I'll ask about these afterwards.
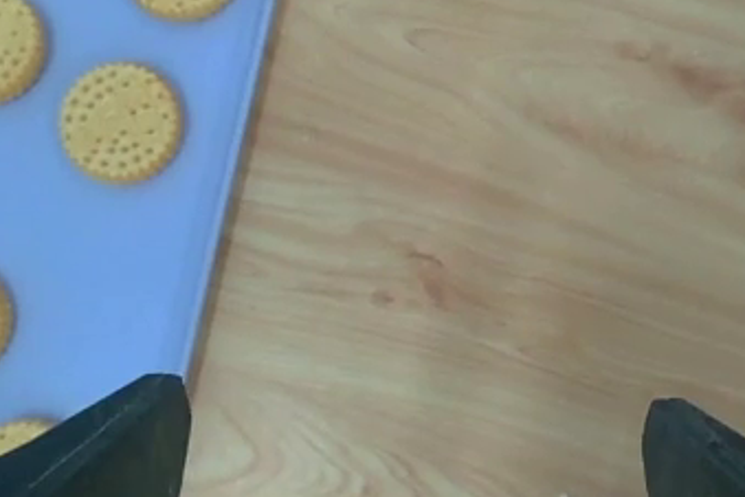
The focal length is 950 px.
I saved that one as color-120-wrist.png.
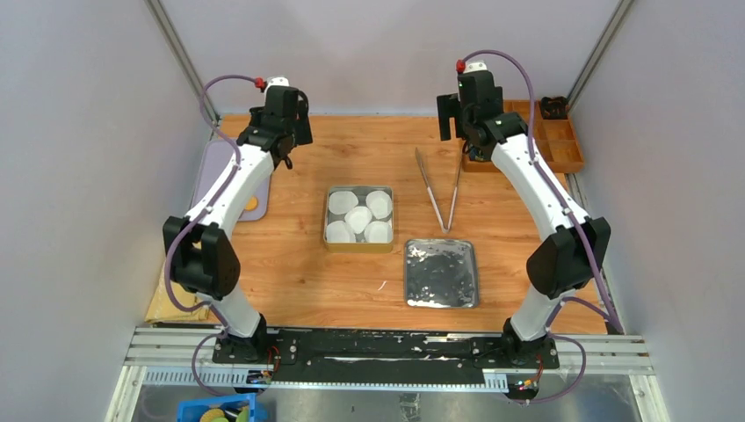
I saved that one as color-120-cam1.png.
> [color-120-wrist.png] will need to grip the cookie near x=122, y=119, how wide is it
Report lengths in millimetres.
51 mm
